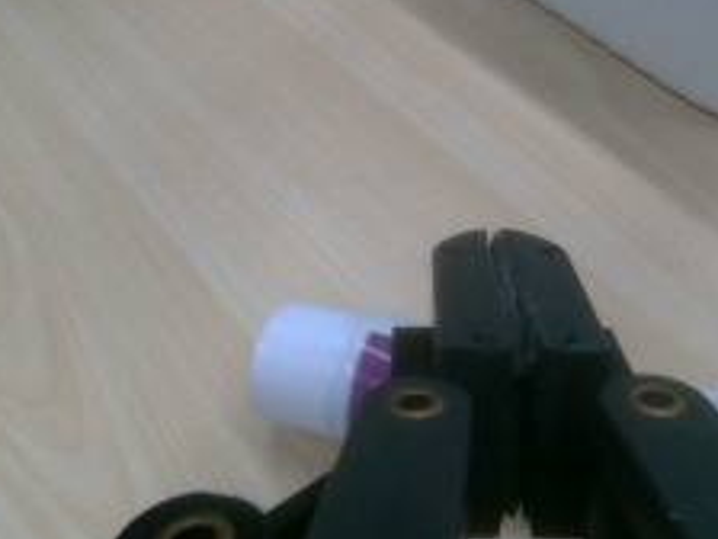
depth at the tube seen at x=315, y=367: 0.143 metres
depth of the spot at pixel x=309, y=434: 0.166 metres
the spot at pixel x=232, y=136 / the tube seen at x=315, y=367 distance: 0.106 metres
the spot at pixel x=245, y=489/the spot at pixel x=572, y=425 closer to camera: The spot at pixel x=572, y=425
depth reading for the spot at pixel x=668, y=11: 0.195 metres
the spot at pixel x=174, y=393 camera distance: 0.175 metres
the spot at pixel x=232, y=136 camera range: 0.223 metres
